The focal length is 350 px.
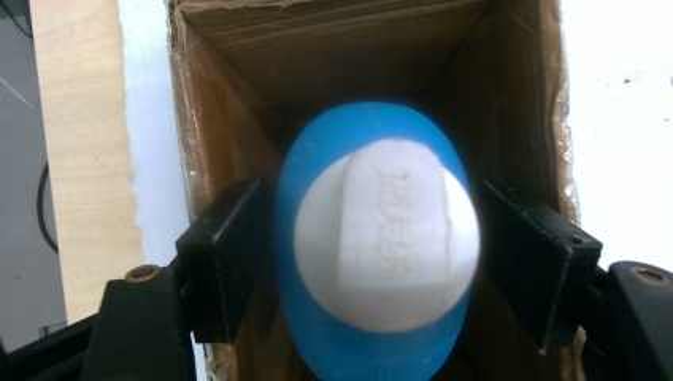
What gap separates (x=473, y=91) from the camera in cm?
13.0

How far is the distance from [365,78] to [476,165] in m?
0.06

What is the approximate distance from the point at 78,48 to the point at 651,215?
0.46 m

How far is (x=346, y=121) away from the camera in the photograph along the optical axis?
77 millimetres

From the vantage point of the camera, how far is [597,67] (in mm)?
245

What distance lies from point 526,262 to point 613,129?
237 millimetres

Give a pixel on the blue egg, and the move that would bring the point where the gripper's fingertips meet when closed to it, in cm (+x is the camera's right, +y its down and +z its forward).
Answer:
(378,245), offset (-0.3, 0.1, -6.1)

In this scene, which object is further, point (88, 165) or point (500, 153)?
point (88, 165)

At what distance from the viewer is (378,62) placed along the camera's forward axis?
0.14 m

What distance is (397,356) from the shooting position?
0.272 feet

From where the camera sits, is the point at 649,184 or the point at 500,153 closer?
the point at 500,153

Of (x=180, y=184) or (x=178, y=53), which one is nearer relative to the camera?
(x=178, y=53)

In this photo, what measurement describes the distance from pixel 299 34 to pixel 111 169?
245 mm

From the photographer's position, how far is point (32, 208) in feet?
3.19

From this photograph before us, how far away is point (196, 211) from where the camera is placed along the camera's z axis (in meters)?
0.08

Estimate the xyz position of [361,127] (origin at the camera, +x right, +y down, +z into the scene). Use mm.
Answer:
(5, -14, 75)

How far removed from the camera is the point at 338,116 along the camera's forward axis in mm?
79

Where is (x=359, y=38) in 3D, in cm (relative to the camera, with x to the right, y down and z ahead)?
(0.8, -5.1, 11.6)
